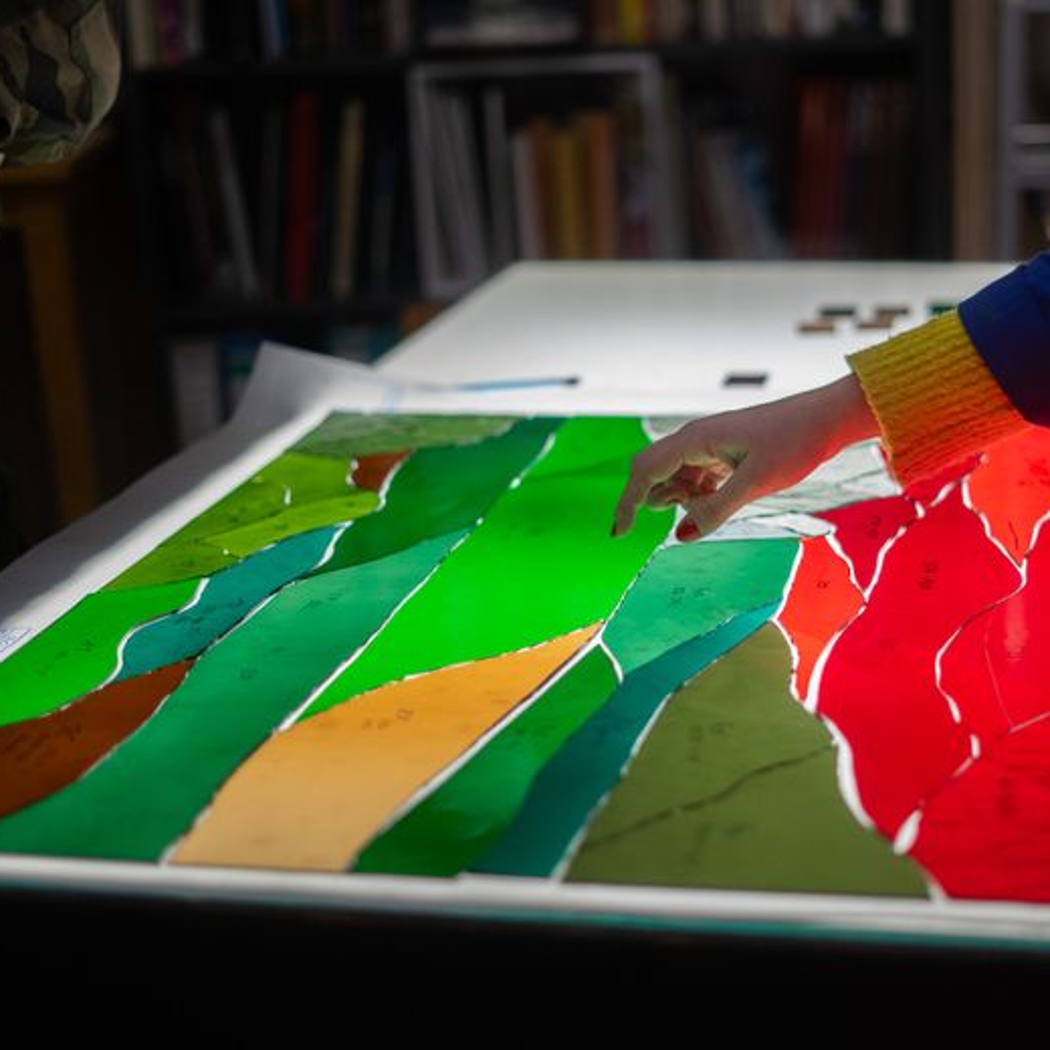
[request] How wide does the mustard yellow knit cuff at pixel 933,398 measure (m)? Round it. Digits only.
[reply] 0.1
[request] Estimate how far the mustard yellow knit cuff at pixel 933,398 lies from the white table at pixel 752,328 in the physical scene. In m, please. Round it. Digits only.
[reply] 0.9
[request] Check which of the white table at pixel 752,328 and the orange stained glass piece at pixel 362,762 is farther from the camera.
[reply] white table
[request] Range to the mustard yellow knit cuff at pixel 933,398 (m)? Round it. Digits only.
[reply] 1.9
